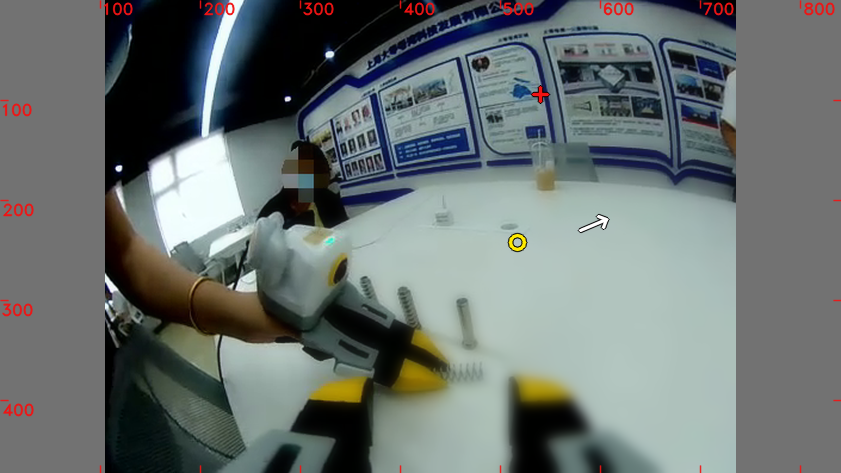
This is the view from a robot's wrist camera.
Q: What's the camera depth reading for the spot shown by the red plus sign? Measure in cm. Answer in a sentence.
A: The distance from the camera to the spot shown by the red plus sign comes out to 168.6 cm.
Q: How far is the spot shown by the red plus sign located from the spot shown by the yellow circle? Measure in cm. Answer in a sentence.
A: The 3D distance between the spot shown by the red plus sign and the spot shown by the yellow circle comes to 191.4 cm.
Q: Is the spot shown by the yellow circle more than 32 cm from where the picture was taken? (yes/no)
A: yes
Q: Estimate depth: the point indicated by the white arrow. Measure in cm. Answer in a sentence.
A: The z-distance from the camera to the point indicated by the white arrow is 46.0 cm.
